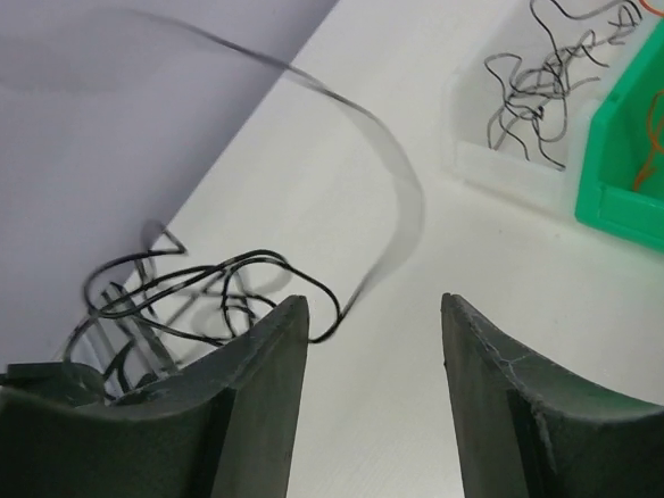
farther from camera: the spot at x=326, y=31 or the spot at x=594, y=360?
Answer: spot at x=326, y=31
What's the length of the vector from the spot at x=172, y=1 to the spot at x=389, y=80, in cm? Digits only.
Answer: 29.8
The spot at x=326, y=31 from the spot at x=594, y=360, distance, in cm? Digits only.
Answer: 56.0
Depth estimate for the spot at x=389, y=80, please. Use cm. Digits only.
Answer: 53.4
